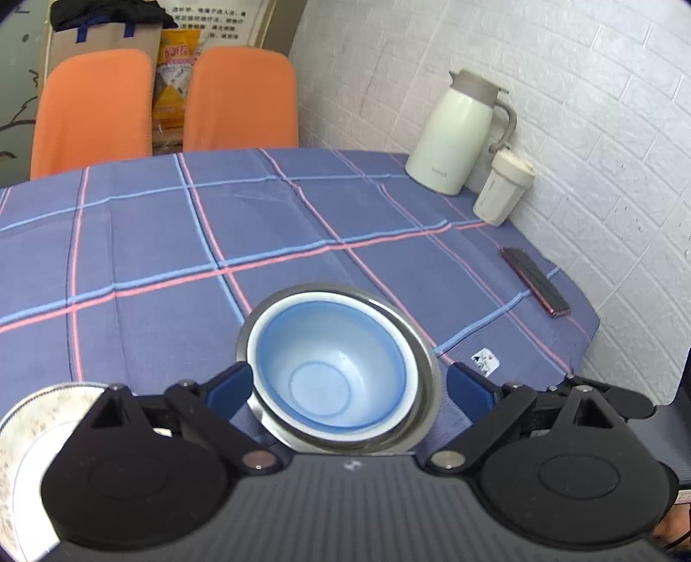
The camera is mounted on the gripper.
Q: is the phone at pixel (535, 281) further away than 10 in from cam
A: yes
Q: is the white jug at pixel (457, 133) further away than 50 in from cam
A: no
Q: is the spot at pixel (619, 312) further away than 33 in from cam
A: no
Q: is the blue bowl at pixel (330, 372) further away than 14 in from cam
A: no
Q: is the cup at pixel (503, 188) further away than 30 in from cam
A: no
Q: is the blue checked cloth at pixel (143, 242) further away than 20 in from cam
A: no
